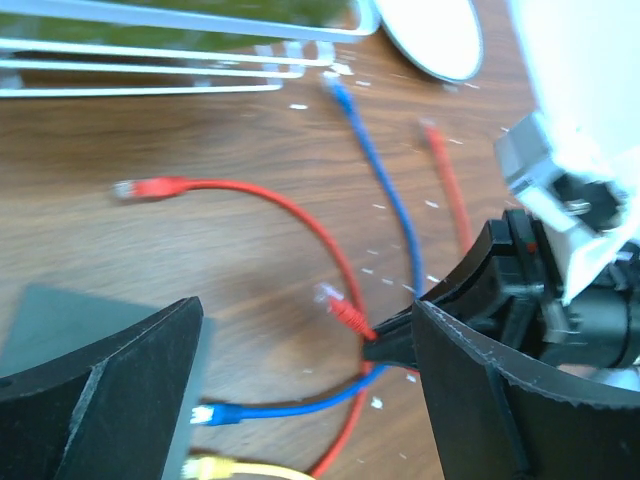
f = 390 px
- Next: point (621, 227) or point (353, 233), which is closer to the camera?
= point (621, 227)
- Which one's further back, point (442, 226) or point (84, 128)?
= point (442, 226)
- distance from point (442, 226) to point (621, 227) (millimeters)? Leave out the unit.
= 279
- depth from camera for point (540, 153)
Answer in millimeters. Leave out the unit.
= 150
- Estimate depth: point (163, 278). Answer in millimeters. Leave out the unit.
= 252
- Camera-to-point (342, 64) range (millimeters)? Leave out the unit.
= 392
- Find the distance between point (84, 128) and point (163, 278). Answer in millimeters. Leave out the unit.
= 106
